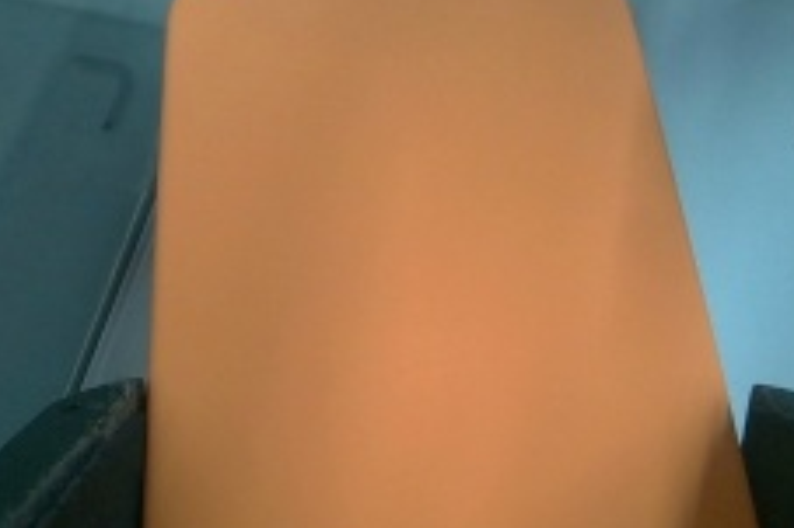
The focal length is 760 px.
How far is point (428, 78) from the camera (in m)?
0.103
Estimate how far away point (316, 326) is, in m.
0.089
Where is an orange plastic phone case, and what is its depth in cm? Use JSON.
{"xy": [445, 494], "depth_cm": 8.3}
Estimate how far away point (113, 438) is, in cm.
7.8
